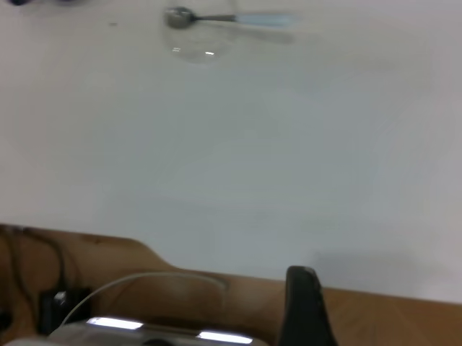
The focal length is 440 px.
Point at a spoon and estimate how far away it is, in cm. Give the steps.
Location: (178, 17)
Opposite edges: (164, 17), (293, 17)
Size in pixels = 293 - 164 = 129 px
Real size ≈ 14.5 cm
Depth = focal length × real size / size in pixels = 440 × 14.5 / 129 = 49.5 cm
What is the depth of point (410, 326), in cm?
43.0
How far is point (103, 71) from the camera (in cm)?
50.8
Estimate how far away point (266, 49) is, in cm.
48.6
